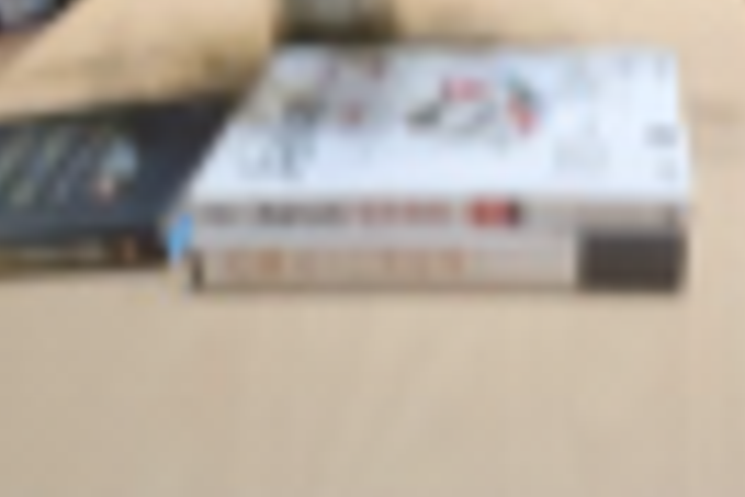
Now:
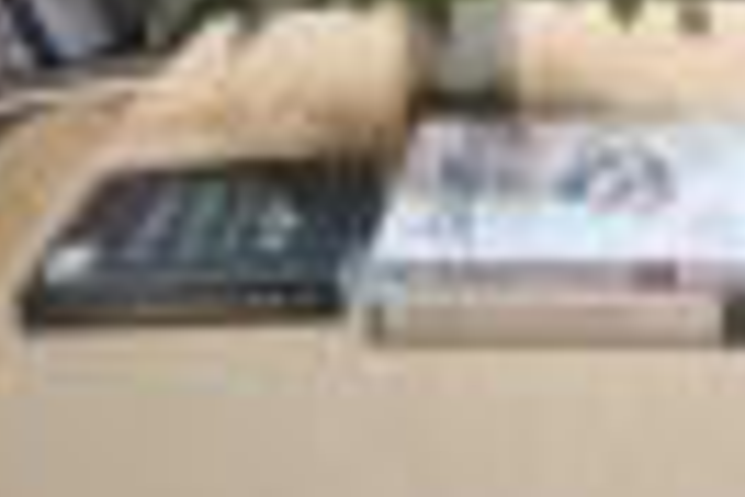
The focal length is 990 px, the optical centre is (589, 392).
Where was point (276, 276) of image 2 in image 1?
[100, 222]
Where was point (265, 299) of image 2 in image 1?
[87, 247]
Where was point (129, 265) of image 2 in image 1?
out of view
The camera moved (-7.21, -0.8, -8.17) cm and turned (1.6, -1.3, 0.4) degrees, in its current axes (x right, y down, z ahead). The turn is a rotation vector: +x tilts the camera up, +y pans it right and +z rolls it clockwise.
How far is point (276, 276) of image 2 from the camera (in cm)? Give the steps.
Same point in image 1: (100, 222)
Lens distortion: too large to triangulate
Depth by eye ≈ 60.4 cm
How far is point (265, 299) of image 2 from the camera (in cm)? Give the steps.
Same point in image 1: (87, 247)
Lens distortion: too large to triangulate
Depth by eye ≈ 60.7 cm
